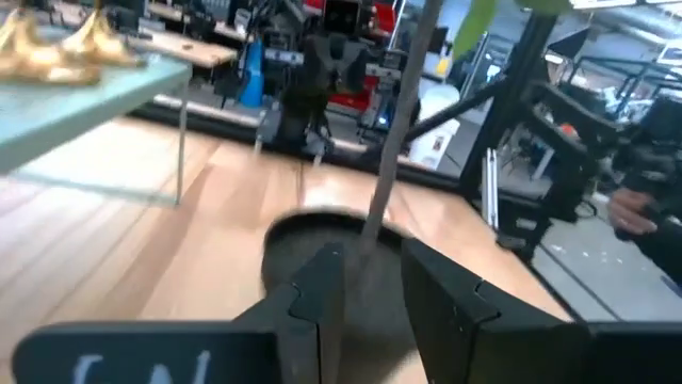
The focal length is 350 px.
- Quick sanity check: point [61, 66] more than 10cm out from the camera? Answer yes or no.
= yes
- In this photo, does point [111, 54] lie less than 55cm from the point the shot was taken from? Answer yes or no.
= yes
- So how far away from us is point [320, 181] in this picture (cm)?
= 55.7
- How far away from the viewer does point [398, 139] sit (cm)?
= 18.1
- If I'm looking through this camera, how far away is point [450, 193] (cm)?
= 69.6
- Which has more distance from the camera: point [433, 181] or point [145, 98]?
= point [433, 181]
